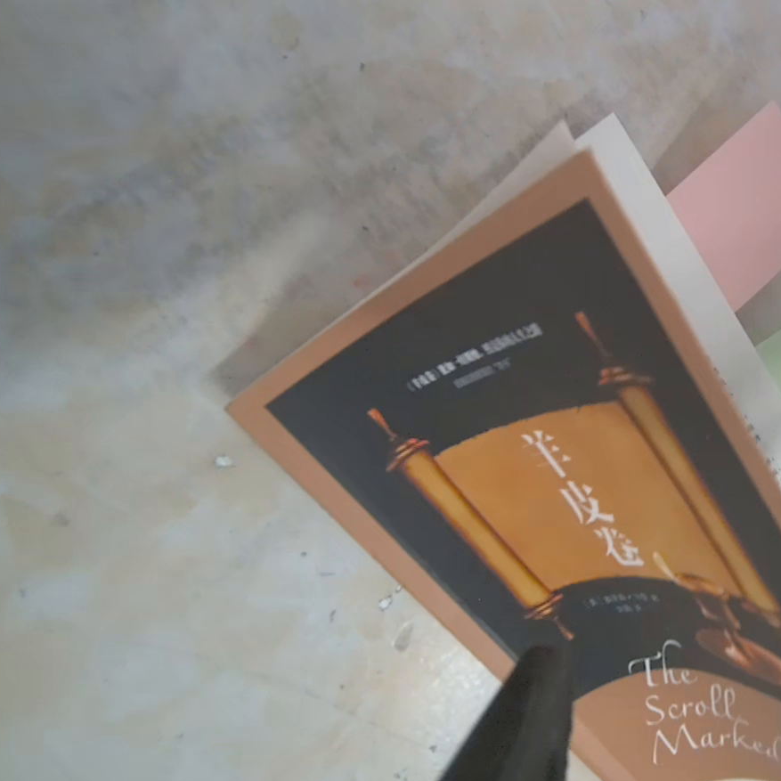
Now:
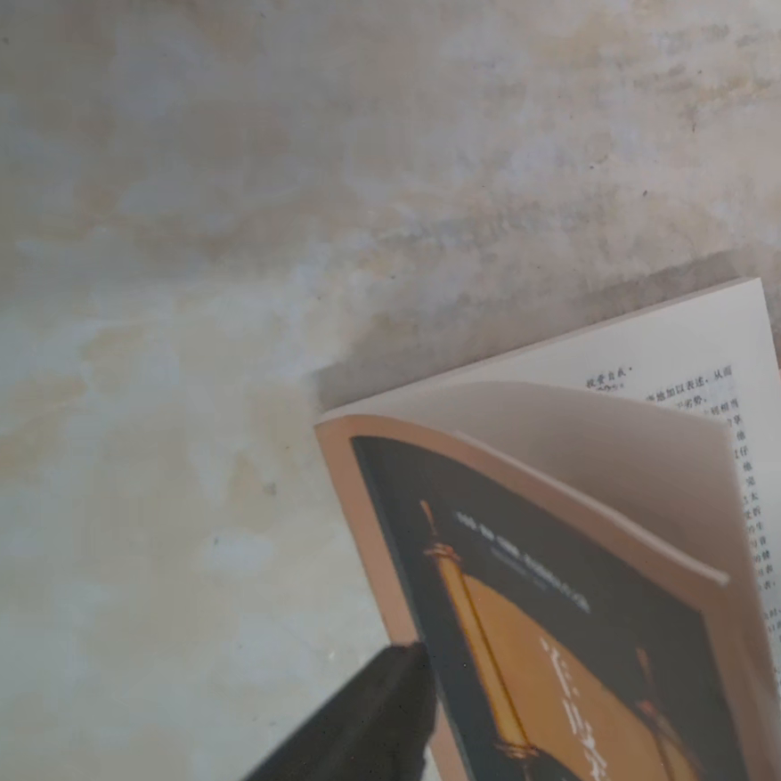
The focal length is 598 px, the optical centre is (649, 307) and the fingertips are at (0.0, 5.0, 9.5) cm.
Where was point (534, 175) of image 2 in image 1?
[218, 87]
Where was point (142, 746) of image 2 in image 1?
out of view
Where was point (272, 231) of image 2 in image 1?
out of view
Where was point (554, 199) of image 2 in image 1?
[254, 106]
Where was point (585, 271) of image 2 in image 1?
[327, 174]
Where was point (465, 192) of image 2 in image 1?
[140, 133]
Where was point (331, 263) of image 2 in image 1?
[12, 261]
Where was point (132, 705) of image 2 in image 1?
[11, 778]
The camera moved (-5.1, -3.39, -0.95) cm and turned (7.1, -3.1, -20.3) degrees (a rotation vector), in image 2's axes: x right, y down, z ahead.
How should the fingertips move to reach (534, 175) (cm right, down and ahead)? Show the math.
Match in image 1: (218, 87)
Lens distortion: small
With the camera's turn undone = (218, 87) rotated by (-7.1, 3.1, 20.3) degrees = (365, 54)
Shift in x = 365 - 534 = -169 px
Pixels from centre = 365 - 649 = -284 px
Depth = (focal length × move right - pixels from centre × move ahead) / shift = (598 × (-5.1) - (-284) × (-0.95)) / (-169) = (-3049.8 - 269.8) / (-169) = -3319.6 / (-169) = 19.6 cm
Right of the camera ≈ -3.8 cm
Down from the camera ≈ -4.0 cm
Offset = (right, down, depth) - fingertips = (-3.8, -4.0, 19.6) - (0.0, 5.0, 9.5) = (-3.8, -9.0, 10.1) cm
Between the fingers? no
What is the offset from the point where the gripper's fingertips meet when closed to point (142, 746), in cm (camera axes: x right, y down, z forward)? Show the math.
Match in image 1: out of view, so can't triangulate
Depth by eye ≈ 16.4 cm
Right of the camera ≈ -14.0 cm
Down from the camera ≈ 11.3 cm
Offset = (right, down, depth) - fingertips = (-14.0, 11.3, 16.4) - (0.0, 5.0, 9.5) = (-14.0, 6.3, 6.9) cm
Between the fingers? no
